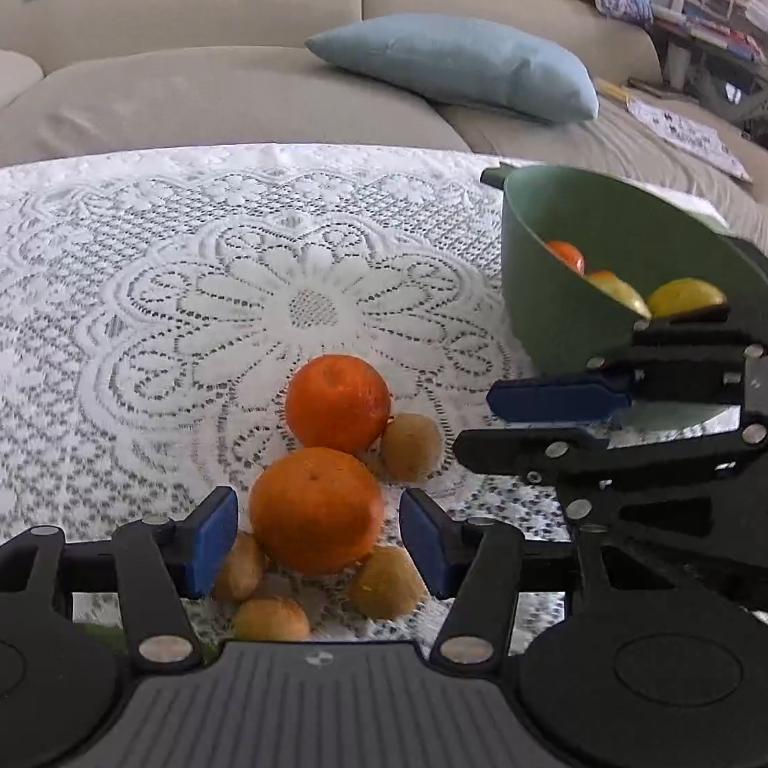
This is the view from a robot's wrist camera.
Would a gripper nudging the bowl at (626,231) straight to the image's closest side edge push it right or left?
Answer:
right
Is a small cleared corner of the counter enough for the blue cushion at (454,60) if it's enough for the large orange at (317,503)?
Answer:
no
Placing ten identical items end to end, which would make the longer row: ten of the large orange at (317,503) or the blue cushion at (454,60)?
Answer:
the blue cushion
